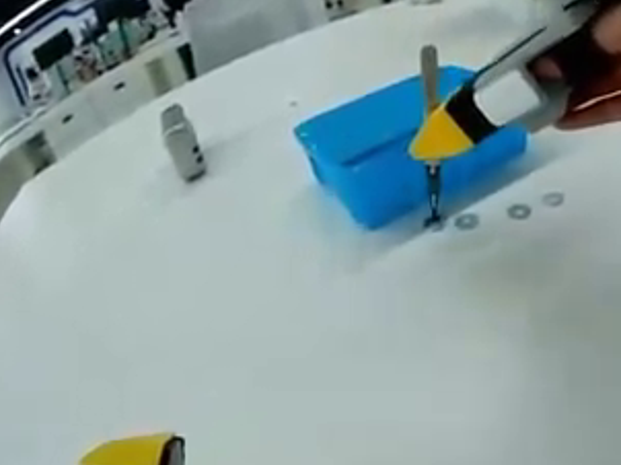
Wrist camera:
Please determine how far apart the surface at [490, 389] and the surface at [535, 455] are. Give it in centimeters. I get 4.1 centimeters.
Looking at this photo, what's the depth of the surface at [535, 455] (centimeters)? 15.0 centimeters, roughly.
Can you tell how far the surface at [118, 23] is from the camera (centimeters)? 426.9 centimeters or so.
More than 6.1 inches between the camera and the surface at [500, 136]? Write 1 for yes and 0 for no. 1
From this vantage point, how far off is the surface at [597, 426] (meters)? Roughly 0.145 meters.
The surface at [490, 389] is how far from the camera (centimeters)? The camera is 18.4 centimeters from the surface at [490, 389].
